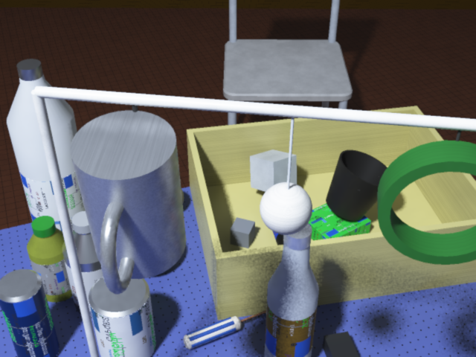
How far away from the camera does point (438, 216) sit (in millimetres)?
1045

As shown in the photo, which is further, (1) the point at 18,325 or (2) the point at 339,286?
(2) the point at 339,286

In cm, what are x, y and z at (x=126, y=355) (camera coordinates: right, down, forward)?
(-14.0, 22.1, 79.6)

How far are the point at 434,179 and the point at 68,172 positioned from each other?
22.82 inches

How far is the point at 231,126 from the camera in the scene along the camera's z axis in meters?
1.048

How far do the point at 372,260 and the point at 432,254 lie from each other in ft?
1.360

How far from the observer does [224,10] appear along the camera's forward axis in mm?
3792

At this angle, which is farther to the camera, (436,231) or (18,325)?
(436,231)

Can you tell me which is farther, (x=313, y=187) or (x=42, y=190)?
(x=313, y=187)

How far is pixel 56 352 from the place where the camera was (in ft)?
2.719

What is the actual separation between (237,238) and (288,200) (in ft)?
1.728

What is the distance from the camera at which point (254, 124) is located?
41.39 inches

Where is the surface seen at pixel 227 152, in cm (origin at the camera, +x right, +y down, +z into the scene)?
(-1.7, -4.4, 107.1)

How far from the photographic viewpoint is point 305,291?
0.718 metres

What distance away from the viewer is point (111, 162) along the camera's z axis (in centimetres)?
40.7

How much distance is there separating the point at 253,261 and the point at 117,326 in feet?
0.619

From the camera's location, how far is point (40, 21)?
12.009 ft
